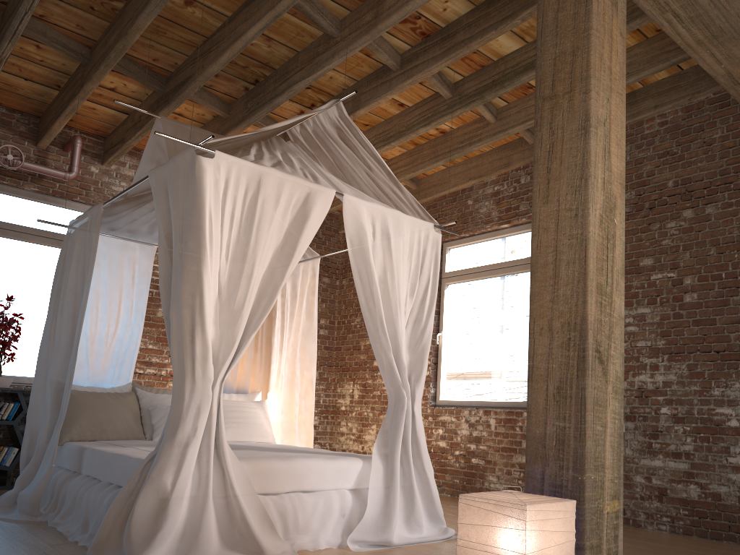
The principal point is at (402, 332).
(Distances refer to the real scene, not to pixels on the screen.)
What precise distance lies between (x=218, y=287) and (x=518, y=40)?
2975 mm

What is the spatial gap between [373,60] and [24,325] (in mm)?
3930

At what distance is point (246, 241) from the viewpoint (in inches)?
134

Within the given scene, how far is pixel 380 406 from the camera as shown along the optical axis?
24.0 feet

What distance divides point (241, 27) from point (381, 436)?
9.56 ft

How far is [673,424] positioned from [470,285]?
256cm

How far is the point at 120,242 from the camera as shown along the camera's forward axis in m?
5.13

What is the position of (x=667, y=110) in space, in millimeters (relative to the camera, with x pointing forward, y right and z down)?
(5175, 2149, -1806)

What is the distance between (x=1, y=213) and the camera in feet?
19.0

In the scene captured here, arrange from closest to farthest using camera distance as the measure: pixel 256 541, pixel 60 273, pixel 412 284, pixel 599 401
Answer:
pixel 599 401
pixel 256 541
pixel 412 284
pixel 60 273

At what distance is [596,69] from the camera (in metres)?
2.65

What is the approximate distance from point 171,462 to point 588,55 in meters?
2.61

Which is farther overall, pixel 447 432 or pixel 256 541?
pixel 447 432

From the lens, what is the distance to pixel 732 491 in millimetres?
4468

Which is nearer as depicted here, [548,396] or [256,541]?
[548,396]

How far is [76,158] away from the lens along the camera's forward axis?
19.0 ft

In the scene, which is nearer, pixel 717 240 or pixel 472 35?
pixel 472 35

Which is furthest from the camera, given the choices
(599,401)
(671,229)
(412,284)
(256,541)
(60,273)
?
(671,229)

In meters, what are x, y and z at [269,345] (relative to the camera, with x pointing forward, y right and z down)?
(6.03, -1.25, 0.12)

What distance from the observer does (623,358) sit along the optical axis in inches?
105

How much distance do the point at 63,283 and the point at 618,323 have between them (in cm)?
387

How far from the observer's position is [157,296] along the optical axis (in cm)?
661

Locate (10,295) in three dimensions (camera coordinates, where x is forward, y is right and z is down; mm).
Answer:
(5792, -3557, -340)
